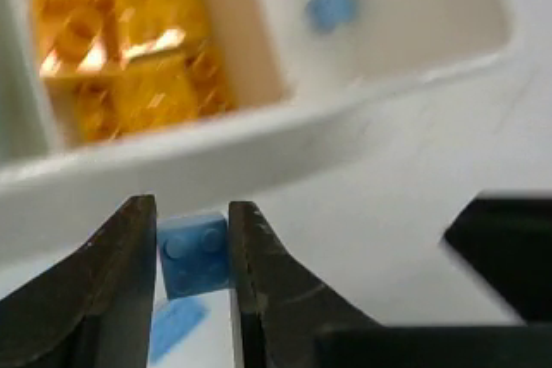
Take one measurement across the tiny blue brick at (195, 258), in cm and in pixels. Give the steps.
True size: about 1.6 cm
Opposite edges: (190, 218), (200, 293)
Apparent size = sqrt((200 - 190)^2 + (293 - 218)^2) = 76 px
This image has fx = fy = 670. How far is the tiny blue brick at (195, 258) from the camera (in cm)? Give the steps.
Depth = focal length * true size / apparent size = 670 * 1.6 / 76 = 14.1 cm
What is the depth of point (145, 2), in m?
0.269
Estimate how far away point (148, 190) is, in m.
0.287
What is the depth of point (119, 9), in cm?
24.5
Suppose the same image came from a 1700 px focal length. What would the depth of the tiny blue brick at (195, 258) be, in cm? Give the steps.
Depth = focal length * true size / apparent size = 1700 * 1.6 / 76 = 35.8 cm
